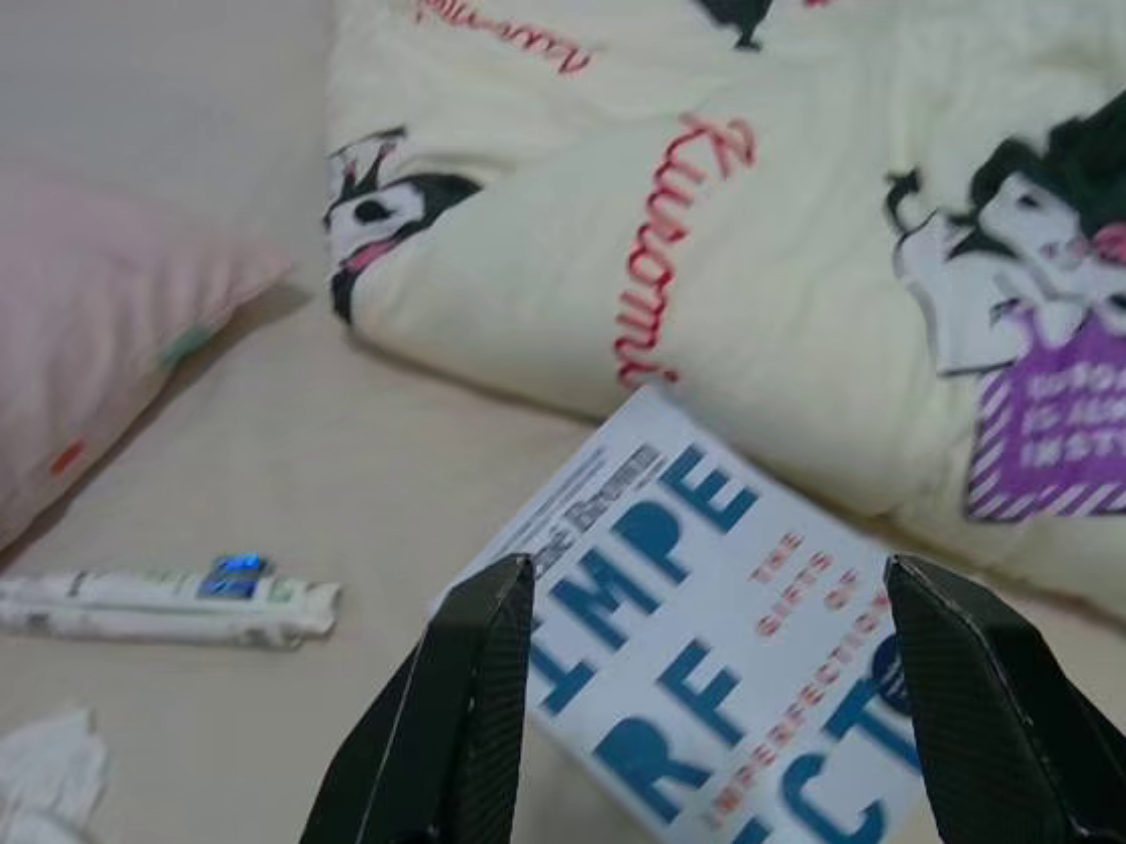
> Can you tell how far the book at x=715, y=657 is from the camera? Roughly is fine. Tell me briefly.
From the lens, the book at x=715, y=657 is about 33 cm away.
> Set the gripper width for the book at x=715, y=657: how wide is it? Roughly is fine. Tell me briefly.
The width of the book at x=715, y=657 is 20 cm.
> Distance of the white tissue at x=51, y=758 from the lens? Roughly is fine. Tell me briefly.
The white tissue at x=51, y=758 has a depth from the camera of 31 cm.
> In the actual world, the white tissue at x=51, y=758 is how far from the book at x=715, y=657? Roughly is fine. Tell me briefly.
The estimated distance from the book at x=715, y=657 to the white tissue at x=51, y=758 is 26 cm.
